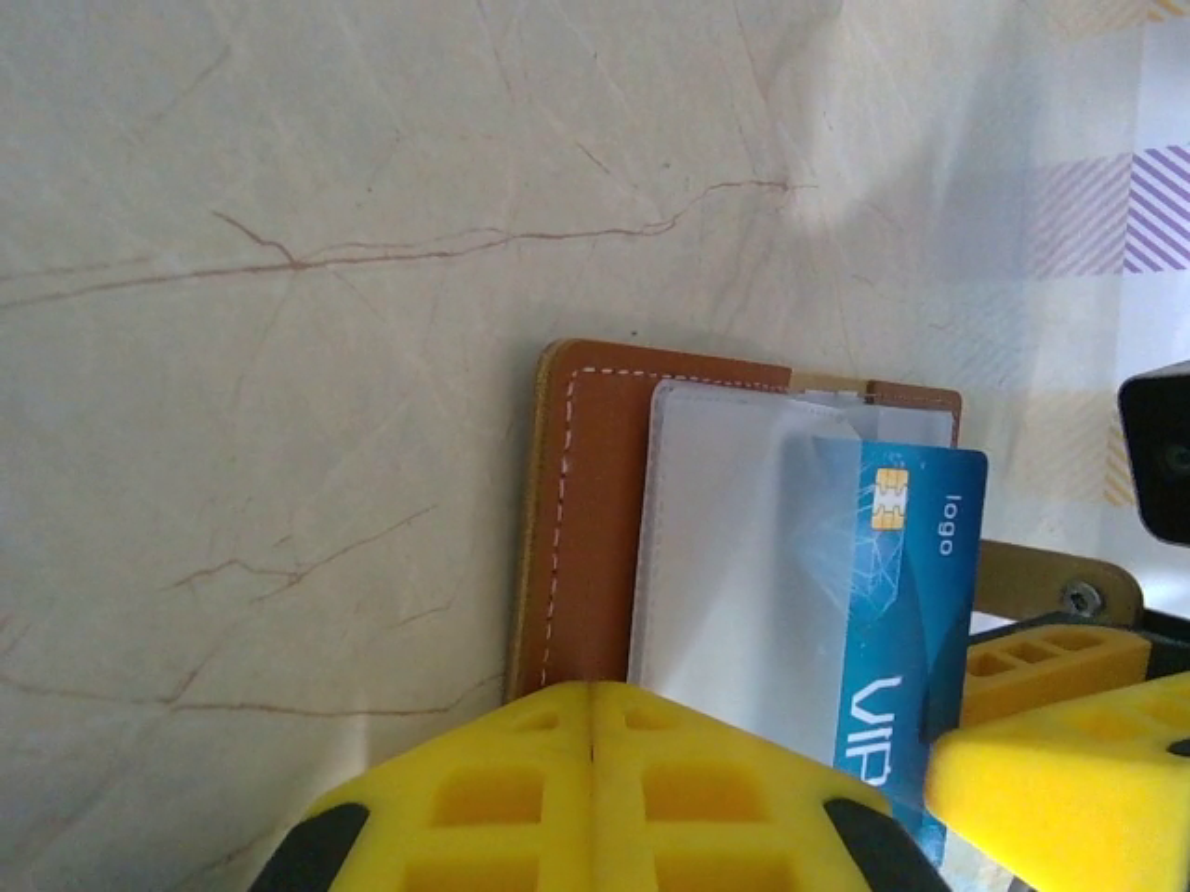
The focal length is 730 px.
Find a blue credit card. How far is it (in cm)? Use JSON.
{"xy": [912, 595], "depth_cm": 13.1}
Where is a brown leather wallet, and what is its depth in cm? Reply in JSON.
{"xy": [592, 504], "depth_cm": 9.1}
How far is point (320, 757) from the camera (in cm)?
7.2
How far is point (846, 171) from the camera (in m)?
0.151
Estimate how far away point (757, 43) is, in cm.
12.2
